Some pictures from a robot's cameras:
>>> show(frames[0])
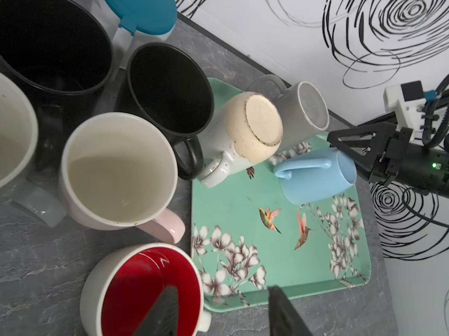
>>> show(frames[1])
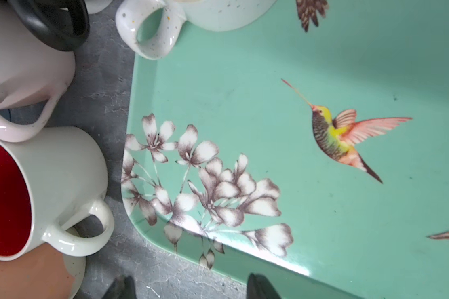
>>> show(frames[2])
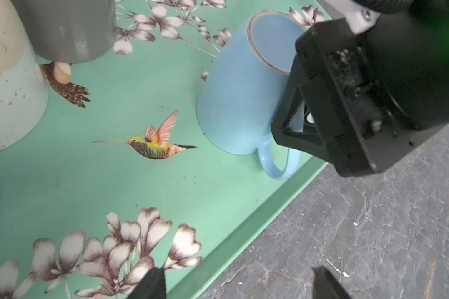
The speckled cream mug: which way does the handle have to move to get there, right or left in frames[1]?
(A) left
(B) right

B

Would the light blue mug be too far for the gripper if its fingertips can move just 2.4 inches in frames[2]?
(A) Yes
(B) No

A

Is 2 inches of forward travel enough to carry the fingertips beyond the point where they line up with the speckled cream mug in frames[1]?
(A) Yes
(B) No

B

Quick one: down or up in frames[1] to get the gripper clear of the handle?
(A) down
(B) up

A

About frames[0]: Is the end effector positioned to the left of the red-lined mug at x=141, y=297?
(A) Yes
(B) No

B

